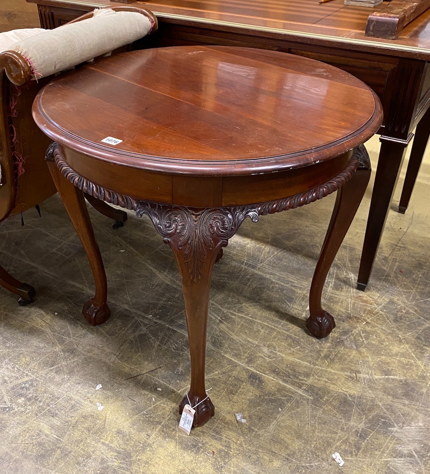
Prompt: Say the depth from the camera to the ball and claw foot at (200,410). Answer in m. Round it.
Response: 1.6 m

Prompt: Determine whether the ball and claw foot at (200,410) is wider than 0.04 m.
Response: yep

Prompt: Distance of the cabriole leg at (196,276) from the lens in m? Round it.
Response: 1.4 m

